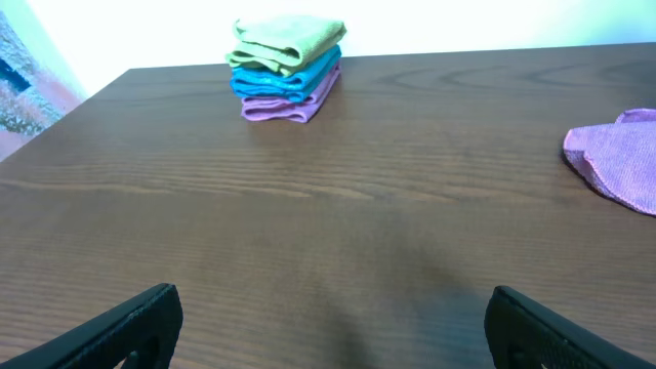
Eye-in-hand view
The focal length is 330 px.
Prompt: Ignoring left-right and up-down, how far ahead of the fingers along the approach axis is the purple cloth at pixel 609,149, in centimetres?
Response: 22.3 cm

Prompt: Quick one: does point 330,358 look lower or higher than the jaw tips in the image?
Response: lower

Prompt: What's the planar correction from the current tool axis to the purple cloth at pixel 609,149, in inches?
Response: 10.3 in right, 1.3 in down

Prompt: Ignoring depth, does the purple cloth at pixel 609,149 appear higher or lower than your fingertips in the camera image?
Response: higher

